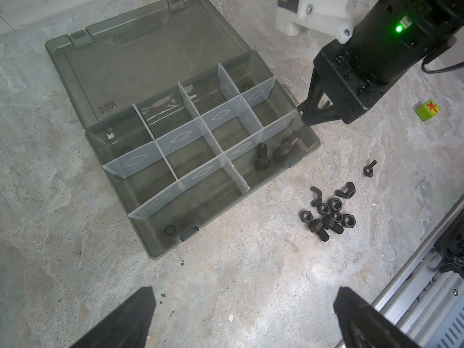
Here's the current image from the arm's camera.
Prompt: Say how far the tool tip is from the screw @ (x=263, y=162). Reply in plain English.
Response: About 24.0cm from the screw @ (x=263, y=162).

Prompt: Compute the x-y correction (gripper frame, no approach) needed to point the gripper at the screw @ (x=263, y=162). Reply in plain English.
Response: It's 2.7cm to the right and 2.9cm down.

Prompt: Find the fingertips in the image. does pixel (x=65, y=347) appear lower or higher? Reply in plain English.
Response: In the image, pixel (x=65, y=347) appears lower than the fingertips.

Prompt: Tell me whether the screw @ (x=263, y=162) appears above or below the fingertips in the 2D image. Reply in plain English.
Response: The screw @ (x=263, y=162) appears above the fingertips in the 2D image.

